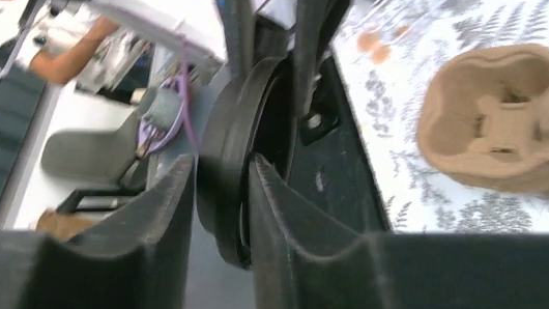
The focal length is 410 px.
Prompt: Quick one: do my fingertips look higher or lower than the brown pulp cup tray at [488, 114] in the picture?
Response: lower

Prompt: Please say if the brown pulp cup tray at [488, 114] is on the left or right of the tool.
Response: right

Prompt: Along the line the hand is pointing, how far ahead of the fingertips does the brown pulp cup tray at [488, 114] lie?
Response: 5.4 inches

